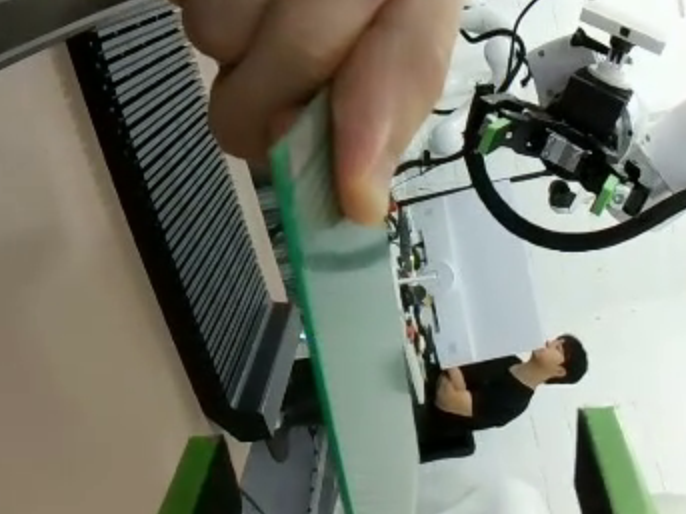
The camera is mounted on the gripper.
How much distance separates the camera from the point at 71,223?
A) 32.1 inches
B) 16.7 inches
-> B
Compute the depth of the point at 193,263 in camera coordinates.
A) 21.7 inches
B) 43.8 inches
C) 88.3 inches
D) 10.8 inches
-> A
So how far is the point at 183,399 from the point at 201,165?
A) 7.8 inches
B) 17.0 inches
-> A
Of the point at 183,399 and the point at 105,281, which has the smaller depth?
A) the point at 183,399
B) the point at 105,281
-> B
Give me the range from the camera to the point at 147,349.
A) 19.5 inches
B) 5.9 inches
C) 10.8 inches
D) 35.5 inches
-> A
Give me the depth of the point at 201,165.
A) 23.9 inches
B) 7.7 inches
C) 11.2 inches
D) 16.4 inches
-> A
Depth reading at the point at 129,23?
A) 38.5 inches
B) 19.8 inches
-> B
